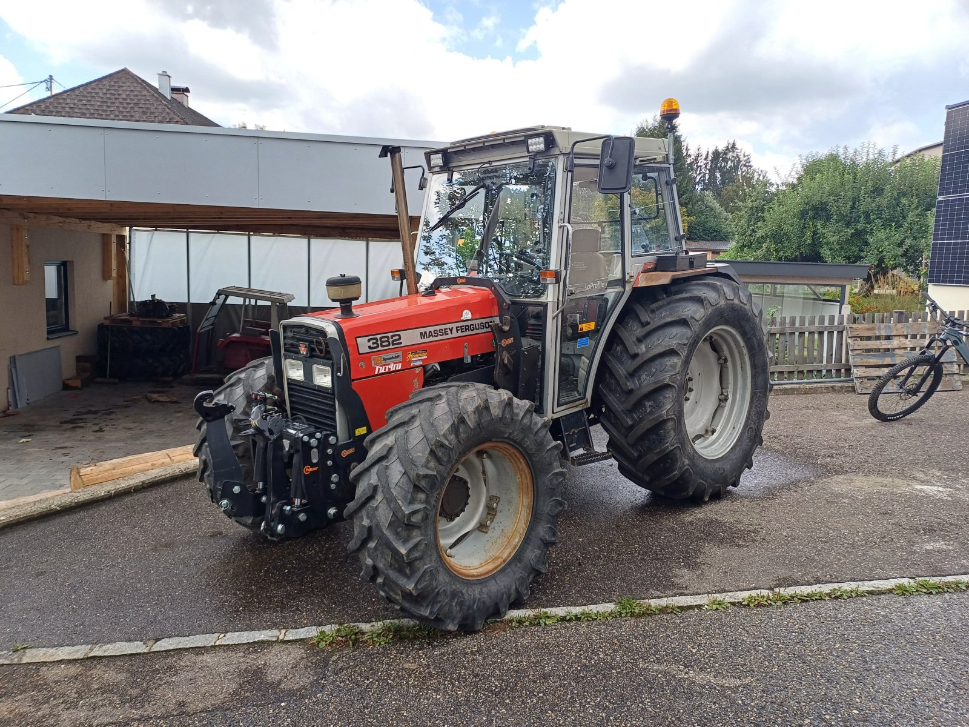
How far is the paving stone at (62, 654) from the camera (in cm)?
338.5
